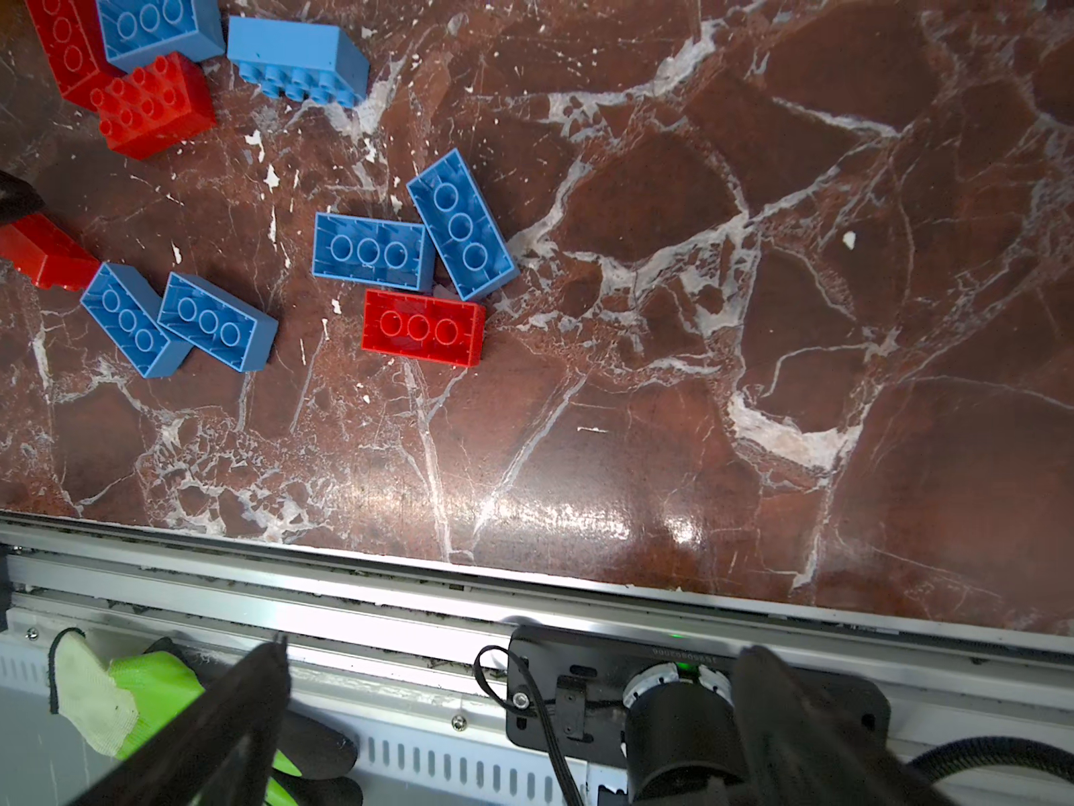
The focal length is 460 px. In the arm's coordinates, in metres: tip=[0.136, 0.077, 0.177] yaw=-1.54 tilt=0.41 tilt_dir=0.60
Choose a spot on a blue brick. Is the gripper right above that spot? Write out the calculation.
Blue brick: at (456, 216)
Spot straight below the gripper: (567, 460)
Error right in the picture ≈ -0.056 m
Error up in the picture ≈ 0.123 m
Picture right, in the arm's axes = (cos(yaw), sin(yaw)) = (cos(-1.54), sin(-1.54)) = (0.031, -1.000)
Picture up, in the arm's axes = (-sin(yaw), cos(yaw)) = (1.000, 0.031)
Move = error right · picture right + error up · picture up = -0.056 · (0.031, -1.000) + 0.123 · (1.000, 0.031) = (0.121, 0.060) m
Goal = tip + move = (0.136, 0.077) + (0.121, 0.060) = (0.257, 0.137) m
Distance to move = √(0.121² + 0.060²) = 0.135 m
Lined up (within 0.02 m)? 0.135 ≥ 0.02, so no
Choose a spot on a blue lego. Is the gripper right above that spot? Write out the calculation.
Blue lego: at (120, 300)
Spot straight below the gripper: (567, 460)
Error right in the picture ≈ -0.274 m
Error up in the picture ≈ 0.087 m
Picture right, in the arm's axes = (cos(yaw), sin(yaw)) = (cos(-1.54), sin(-1.54)) = (0.031, -1.000)
Picture up, in the arm's axes = (-sin(yaw), cos(yaw)) = (1.000, 0.031)
Move = error right · picture right + error up · picture up = -0.274 · (0.031, -1.000) + 0.087 · (1.000, 0.031) = (0.079, 0.277) m
Goal = tip + move = (0.136, 0.077) + (0.079, 0.277) = (0.215, 0.354) m
Distance to move = √(0.079² + 0.277²) = 0.288 m
Lined up (within 0.02 m)? 0.288 ≥ 0.02, so no
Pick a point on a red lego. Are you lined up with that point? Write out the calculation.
Red lego: at (415, 326)
Spot straight below the gripper: (567, 460)
Error right in the picture ≈ -0.081 m
Error up in the picture ≈ 0.071 m
Picture right, in the arm's axes = (cos(yaw), sin(yaw)) = (cos(-1.54), sin(-1.54)) = (0.031, -1.000)
Picture up, in the arm's axes = (-sin(yaw), cos(yaw)) = (1.000, 0.031)
Move = error right · picture right + error up · picture up = -0.081 · (0.031, -1.000) + 0.071 · (1.000, 0.031) = (0.068, 0.083) m
Goal = tip + move = (0.136, 0.077) + (0.068, 0.083) = (0.204, 0.160) m
Distance to move = √(0.068² + 0.083²) = 0.107 m
Lined up (within 0.02 m)? 0.107 ≥ 0.02, so no
